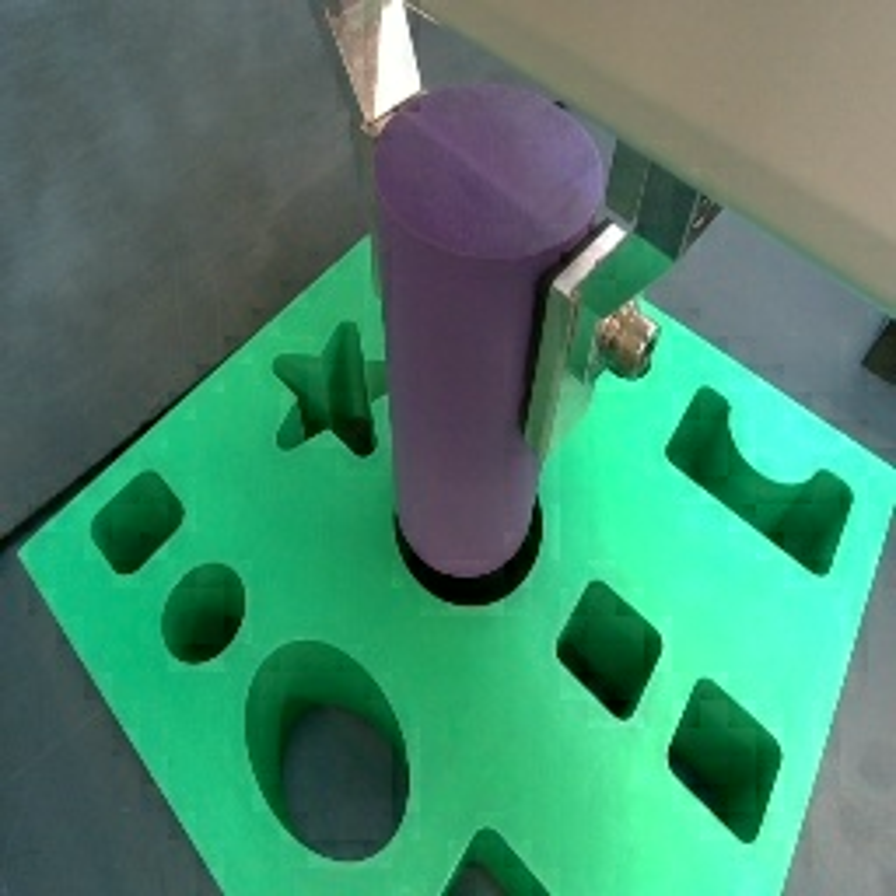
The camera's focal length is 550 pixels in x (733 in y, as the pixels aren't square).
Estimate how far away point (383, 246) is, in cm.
11.8
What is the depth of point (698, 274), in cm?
32.9
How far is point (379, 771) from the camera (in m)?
0.20
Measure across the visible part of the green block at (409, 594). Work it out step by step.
Actual size ≈ 25.6 cm
Opposite edges: (66, 515), (836, 693)
Size in the image = √((836 − 66)² + (693 − 515)²) = 790 px
